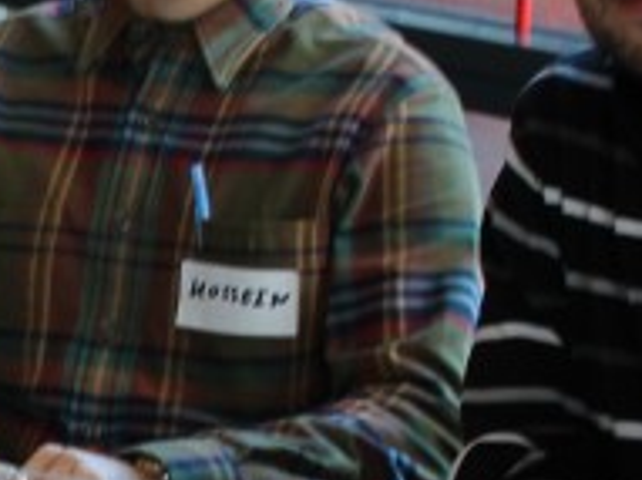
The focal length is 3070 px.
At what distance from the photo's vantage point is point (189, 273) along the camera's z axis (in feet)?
9.49

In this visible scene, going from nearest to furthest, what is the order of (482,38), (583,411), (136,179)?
(583,411) → (136,179) → (482,38)

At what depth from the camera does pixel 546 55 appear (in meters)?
3.71

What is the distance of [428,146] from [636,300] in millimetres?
442

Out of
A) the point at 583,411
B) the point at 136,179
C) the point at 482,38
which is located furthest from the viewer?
the point at 482,38

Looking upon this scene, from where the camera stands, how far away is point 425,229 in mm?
2810

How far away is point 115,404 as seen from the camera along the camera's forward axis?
2.94m

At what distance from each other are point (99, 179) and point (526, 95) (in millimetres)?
546

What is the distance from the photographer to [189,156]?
9.62 ft

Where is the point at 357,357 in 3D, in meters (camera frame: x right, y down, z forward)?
(0.03, 0.11, 2.80)

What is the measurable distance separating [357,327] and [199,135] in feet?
0.87

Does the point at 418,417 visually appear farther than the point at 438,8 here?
No

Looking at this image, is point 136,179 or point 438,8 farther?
point 438,8

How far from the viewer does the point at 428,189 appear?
2823 millimetres

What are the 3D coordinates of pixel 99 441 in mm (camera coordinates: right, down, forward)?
(-213, 194, 2951)

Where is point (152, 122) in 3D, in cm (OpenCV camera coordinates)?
(-16, -11, 296)

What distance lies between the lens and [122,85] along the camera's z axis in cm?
300

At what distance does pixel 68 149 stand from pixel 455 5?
1.04m

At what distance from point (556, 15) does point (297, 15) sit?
93cm

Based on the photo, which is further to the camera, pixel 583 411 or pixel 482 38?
pixel 482 38

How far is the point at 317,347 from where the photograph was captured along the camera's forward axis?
2860 millimetres

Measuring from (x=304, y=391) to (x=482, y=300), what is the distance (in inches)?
11.4

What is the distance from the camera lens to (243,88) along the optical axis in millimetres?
2923
